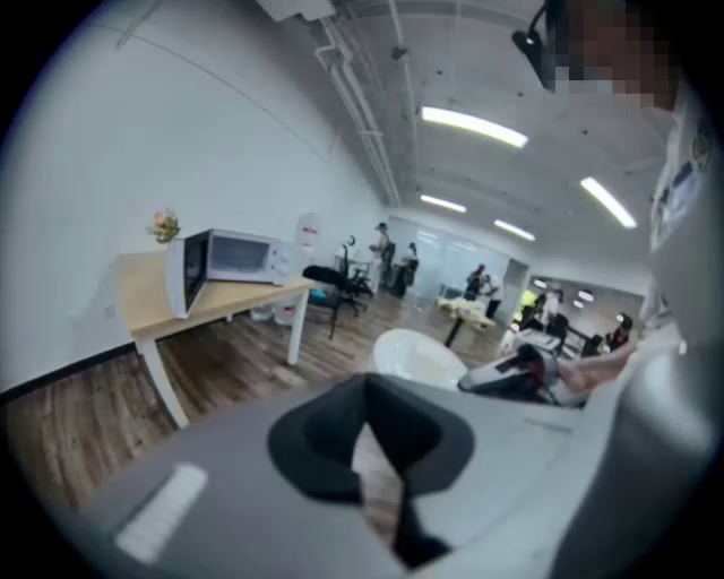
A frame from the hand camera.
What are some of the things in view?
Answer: A table, a microwave, flowers, office chairs, ceiling lights and several people are in view.
Farther one, the black office chair near [339, 282] or the white microwave near [229, 259]?
Answer: The black office chair
So is point [375, 331] further from the camera than 1 meter, would you say?
Answer: Yes
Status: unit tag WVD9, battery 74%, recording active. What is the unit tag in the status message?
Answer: The unit tag is WVD9.
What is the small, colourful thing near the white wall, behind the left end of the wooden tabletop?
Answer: It looks like a small bunch of flowers.
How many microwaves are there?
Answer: Just one.
